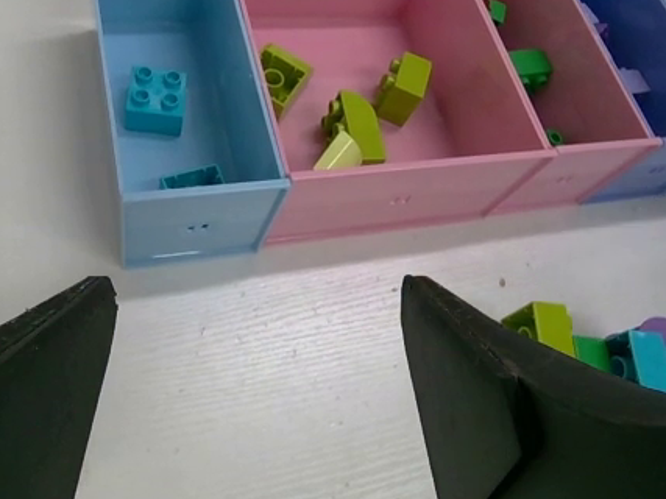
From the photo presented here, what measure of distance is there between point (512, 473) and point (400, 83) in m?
0.314

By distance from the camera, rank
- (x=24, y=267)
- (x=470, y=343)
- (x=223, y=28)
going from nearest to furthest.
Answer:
(x=470, y=343) < (x=24, y=267) < (x=223, y=28)

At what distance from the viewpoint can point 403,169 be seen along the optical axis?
29.2 cm

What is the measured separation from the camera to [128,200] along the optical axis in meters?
0.244

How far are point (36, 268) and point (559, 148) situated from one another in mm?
275

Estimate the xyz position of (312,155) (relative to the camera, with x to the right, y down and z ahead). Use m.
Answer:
(-0.013, -0.057, 0.367)

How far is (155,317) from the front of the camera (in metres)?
0.300

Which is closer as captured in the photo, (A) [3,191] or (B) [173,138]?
(A) [3,191]

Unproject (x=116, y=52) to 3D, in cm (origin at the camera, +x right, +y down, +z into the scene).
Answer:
(-13.1, -11.9, 35.3)

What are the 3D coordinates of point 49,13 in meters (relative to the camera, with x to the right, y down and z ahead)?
(-0.174, -0.145, 0.353)

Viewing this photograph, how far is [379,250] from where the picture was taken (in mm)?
356

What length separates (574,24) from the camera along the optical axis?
0.394 m

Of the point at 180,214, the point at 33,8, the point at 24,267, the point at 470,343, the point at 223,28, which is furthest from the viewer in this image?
the point at 33,8

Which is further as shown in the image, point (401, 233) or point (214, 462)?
point (401, 233)

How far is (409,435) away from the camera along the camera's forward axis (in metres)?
0.316

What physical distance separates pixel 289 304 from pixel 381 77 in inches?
6.98

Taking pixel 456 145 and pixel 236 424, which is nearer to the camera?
pixel 236 424

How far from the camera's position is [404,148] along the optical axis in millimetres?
390

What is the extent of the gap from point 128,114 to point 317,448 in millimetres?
200

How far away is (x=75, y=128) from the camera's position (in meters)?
0.327

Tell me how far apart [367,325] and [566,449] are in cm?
26.6

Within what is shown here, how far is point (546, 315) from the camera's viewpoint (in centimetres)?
31.8

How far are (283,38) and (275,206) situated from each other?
6.45 inches
